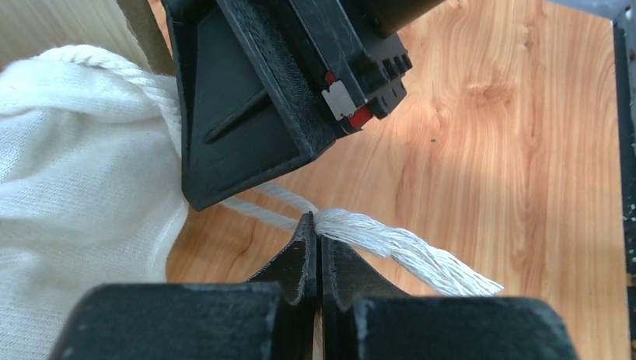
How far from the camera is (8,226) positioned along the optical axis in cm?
9.0

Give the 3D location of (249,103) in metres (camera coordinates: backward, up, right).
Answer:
(-0.108, 0.024, -0.022)

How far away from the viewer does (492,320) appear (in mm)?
32

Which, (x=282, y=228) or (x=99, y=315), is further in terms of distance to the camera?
(x=282, y=228)

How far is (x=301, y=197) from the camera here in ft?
0.738

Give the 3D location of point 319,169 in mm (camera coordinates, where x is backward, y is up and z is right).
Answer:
(-241, 7, 1)

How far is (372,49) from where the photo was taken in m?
0.089

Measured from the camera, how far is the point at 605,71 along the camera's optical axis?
1.023 feet

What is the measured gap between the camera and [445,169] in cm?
25.0

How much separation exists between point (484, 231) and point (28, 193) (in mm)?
242

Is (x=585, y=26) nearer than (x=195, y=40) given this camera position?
No

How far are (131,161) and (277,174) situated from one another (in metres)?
0.056

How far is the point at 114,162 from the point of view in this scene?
0.387 ft

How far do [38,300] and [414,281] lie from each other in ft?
0.609

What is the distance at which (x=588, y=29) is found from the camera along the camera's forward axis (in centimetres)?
33.6

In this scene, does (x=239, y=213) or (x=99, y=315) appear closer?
(x=99, y=315)

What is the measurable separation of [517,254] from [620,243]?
0.269 ft

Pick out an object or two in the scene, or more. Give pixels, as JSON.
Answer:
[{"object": "white twisted cord", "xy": [400, 246]}]
